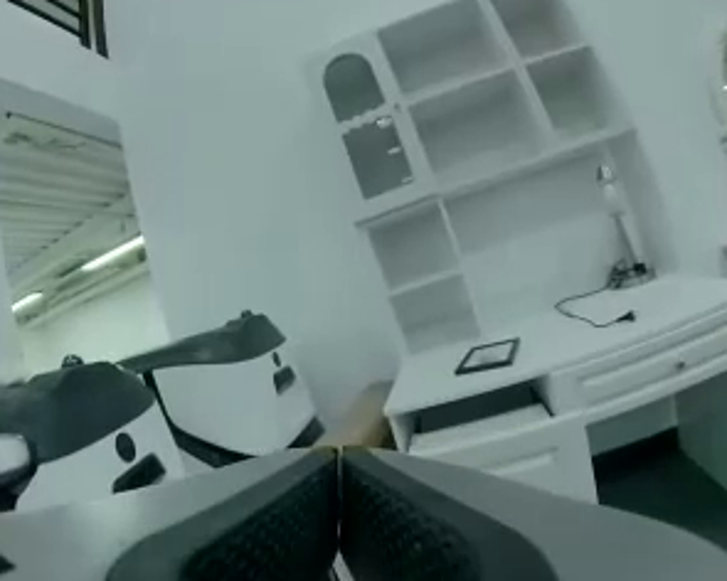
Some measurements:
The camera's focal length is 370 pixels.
Is it more than 1.8 feet from the camera to point 378,274?
A: No
B: Yes
=> B
How far away does point 282,272 sit from the point where this was shot?
A: 3.3 feet
B: 8.0 feet
C: 2.1 feet
D: 5.1 feet
=> D
Is point 92,18 located more distant from the camera compared to point 503,353?
A: No
B: Yes
=> B
Along the viewing direction, how far away is point 87,237?
A: 7.1 feet
B: 11.4 feet
C: 18.1 feet
D: 28.9 feet
=> B
